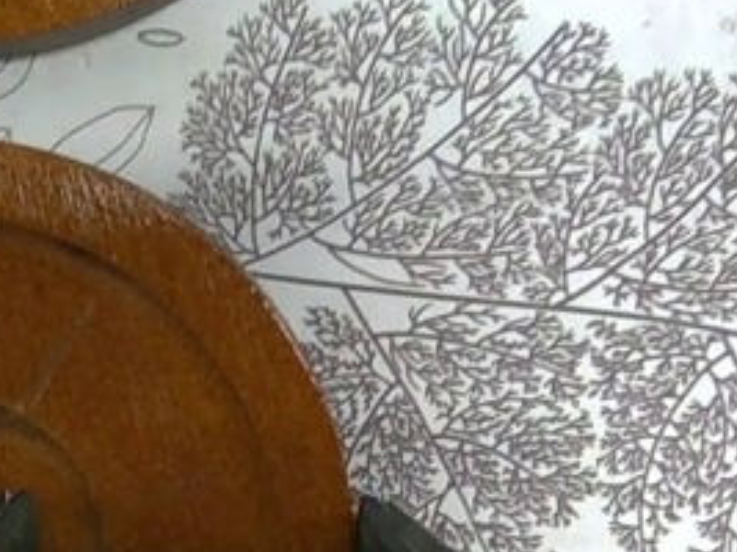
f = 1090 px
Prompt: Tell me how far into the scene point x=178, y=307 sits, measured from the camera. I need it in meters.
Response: 0.139

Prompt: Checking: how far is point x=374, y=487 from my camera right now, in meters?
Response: 0.153

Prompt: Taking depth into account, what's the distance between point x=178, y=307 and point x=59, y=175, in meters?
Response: 0.023

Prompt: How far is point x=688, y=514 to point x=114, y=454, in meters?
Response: 0.080

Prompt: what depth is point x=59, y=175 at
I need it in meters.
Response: 0.136

